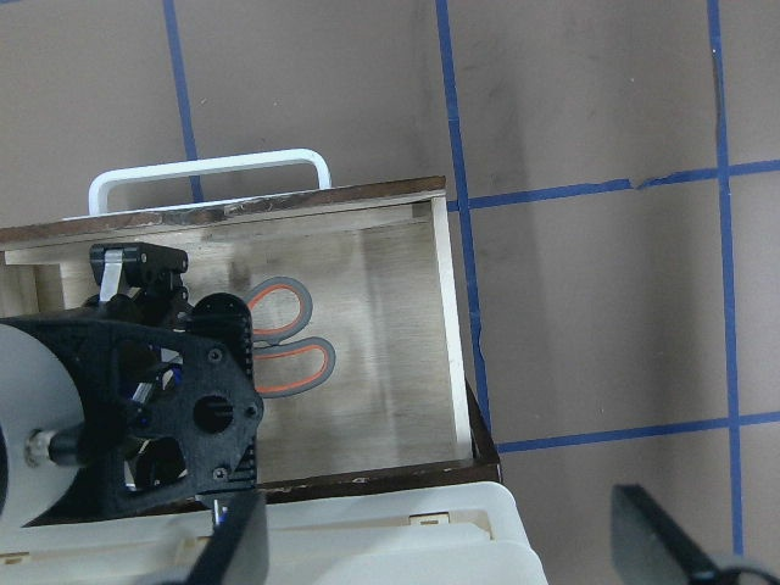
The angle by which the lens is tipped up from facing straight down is 8 degrees.
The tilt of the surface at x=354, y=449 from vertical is 87 degrees.
